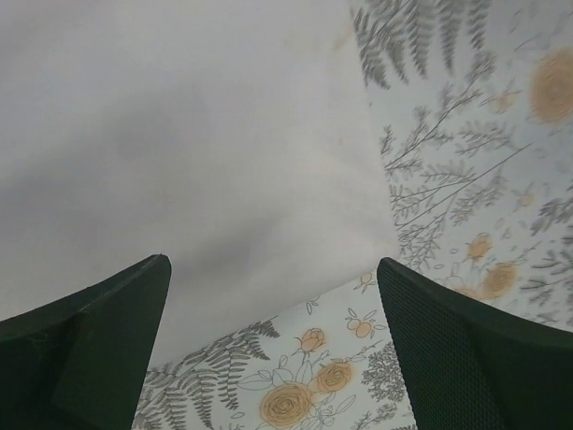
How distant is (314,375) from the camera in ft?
0.872

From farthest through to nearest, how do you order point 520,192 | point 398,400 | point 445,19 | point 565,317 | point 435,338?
point 565,317, point 398,400, point 520,192, point 445,19, point 435,338

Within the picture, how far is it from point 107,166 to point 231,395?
174 millimetres

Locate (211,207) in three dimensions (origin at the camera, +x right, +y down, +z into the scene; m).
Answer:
(-0.044, -0.005, 0.212)

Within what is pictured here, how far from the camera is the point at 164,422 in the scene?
245 mm

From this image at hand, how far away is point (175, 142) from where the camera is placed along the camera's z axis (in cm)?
19.7

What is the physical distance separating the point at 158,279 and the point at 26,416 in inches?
2.89

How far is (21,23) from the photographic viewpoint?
16.6 cm

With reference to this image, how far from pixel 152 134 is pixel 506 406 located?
7.31 inches

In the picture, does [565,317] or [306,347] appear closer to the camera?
[306,347]

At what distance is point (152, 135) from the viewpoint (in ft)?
0.634

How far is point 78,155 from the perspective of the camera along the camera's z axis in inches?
7.35

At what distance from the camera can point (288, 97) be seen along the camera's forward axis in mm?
206

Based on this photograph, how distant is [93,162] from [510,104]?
0.851ft

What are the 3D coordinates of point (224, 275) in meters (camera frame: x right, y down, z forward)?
(-0.038, 0.037, 0.226)

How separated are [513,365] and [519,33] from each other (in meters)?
0.241

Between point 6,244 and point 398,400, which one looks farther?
point 398,400

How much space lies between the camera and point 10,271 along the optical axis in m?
0.193

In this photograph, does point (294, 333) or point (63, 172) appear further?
point (294, 333)

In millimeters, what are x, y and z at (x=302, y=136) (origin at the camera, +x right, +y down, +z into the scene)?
(9, -46, 215)

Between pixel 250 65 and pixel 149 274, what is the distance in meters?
0.126

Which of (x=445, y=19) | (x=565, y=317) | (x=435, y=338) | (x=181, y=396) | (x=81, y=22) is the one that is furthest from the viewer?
(x=565, y=317)

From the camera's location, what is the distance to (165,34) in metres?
0.182
